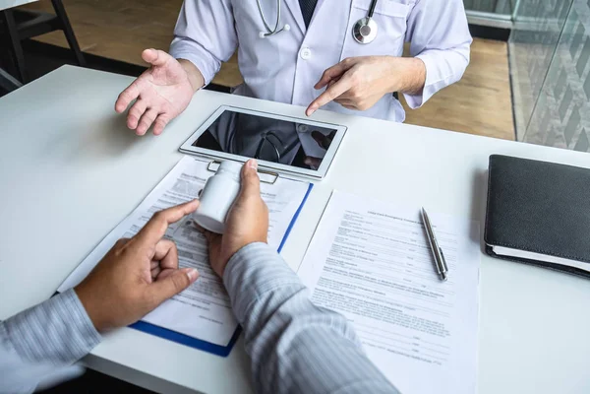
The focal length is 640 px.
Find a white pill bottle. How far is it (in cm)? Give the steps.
Location: (218, 197)
Opposite edges: (206, 229), (233, 162)
Apparent size = √((233 − 206)² + (229 − 162)²) = 72 px
True size ≈ 9.4 cm
Distance from the camera = focal length × true size / apparent size = 640 × 9.4 / 72 = 83.6 cm
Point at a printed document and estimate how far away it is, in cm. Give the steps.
Location: (192, 249)
Opposite edges: (145, 320), (278, 178)
Apparent size = √((278 − 145)² + (320 − 178)²) = 195 px
True size ≈ 25.3 cm
Distance from the camera = focal length × true size / apparent size = 640 × 25.3 / 195 = 83.0 cm
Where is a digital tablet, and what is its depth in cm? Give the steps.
Location: (266, 141)
Opposite edges: (194, 133), (337, 149)
Apparent size = √((337 − 194)² + (149 − 133)²) = 144 px
True size ≈ 23.2 cm
Distance from the camera = focal length × true size / apparent size = 640 × 23.2 / 144 = 103.1 cm
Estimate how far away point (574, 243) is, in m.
0.792
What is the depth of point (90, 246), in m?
0.830
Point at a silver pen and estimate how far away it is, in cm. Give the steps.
Location: (435, 247)
Opposite edges: (422, 208), (445, 280)
Apparent size = √((445 − 422)² + (280 − 208)²) = 76 px
True size ≈ 9.6 cm
Distance from the camera = focal length × true size / apparent size = 640 × 9.6 / 76 = 80.8 cm
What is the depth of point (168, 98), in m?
1.081
